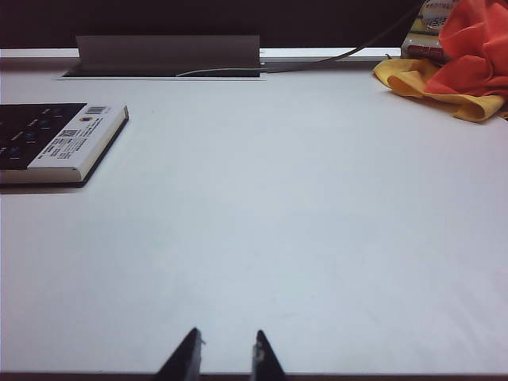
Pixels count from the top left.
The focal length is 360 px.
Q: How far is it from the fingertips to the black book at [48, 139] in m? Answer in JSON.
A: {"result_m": 0.402}
